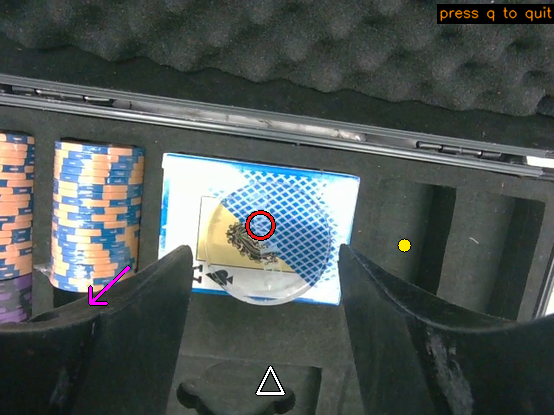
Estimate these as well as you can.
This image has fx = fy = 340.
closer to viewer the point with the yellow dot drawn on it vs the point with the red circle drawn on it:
the point with the red circle drawn on it
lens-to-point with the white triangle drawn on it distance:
8.1 in
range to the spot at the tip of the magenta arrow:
3.4 in
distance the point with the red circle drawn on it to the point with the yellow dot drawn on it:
3.6 in
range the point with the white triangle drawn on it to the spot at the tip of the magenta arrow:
5.9 in
